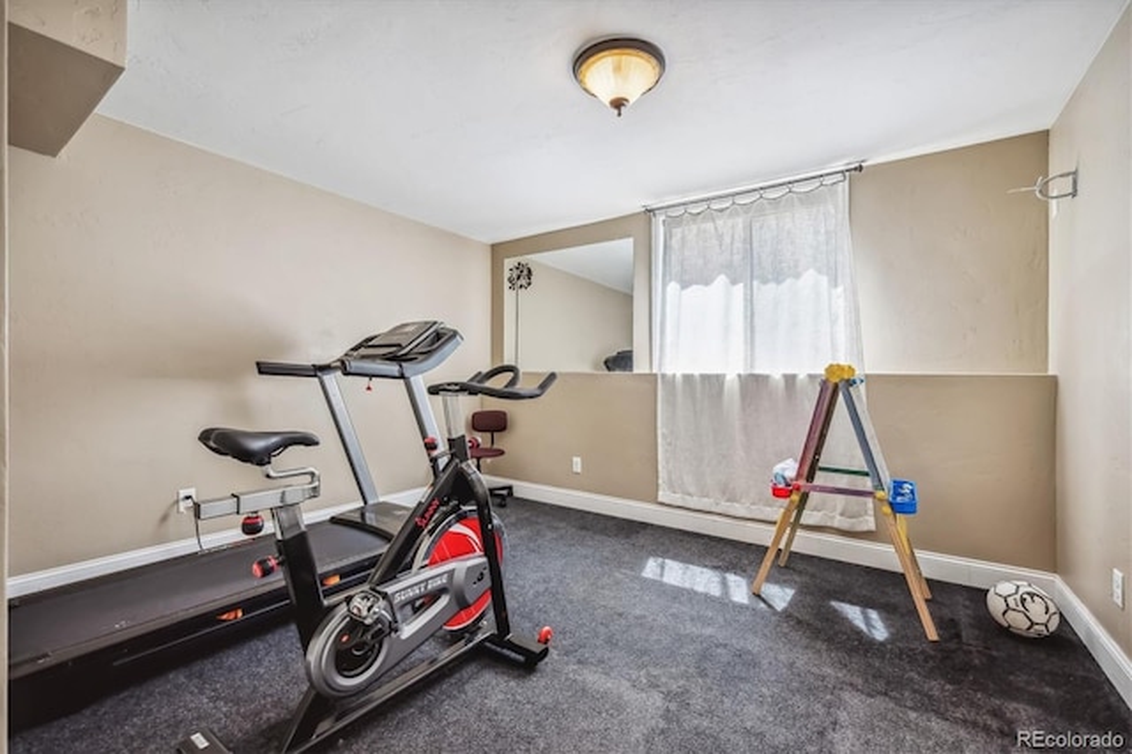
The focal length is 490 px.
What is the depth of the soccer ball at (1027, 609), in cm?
205.7
